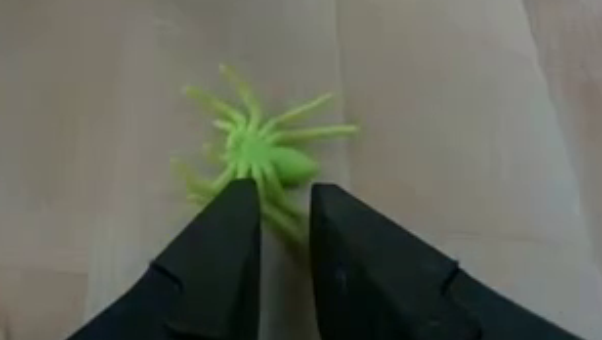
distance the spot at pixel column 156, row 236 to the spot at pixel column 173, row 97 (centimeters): 2.6
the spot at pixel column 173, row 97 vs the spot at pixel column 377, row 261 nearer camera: spot at pixel column 377, row 261
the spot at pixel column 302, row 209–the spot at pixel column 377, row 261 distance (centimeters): 3.5
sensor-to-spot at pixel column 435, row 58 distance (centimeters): 13.6
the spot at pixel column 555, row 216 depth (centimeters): 12.7
